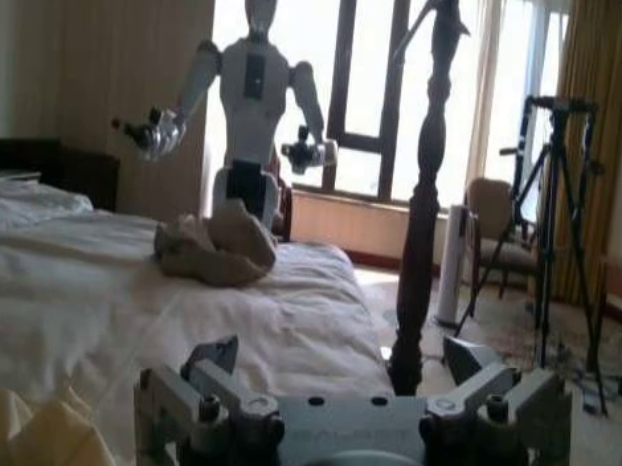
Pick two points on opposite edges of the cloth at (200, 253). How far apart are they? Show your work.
Physical size ≈ 30.2 cm
Edges: (160, 267), (267, 232)
Size in the image = √((267 - 160)² + (267 - 232)²) = 113 px
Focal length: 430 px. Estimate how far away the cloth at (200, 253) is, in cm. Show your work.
Depth = focal length × physical size / size in the image = 430 × 30.2 / 113 = 114.9 cm
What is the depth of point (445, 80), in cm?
118.2
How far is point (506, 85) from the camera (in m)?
4.420
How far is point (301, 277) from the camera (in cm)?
122.2
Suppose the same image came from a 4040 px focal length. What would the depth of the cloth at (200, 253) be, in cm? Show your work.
Depth = focal length × physical size / size in the image = 4040 × 30.2 / 113 = 1079.7 cm
